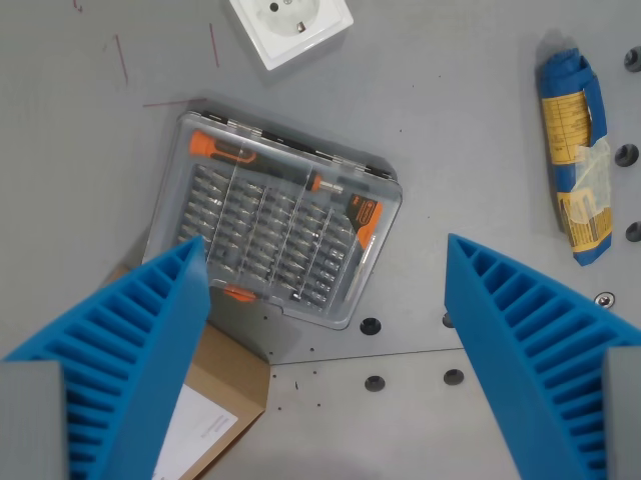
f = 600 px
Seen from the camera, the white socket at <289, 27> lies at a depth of 38.1 cm.
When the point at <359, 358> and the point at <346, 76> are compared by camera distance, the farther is the point at <359, 358>.
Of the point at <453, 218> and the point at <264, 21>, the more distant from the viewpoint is the point at <453, 218>.
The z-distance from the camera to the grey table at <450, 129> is 44.7 cm.
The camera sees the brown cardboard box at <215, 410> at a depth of 47.3 cm.
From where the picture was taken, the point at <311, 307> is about 48.5 cm away.
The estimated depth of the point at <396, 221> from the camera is 47.7 cm.
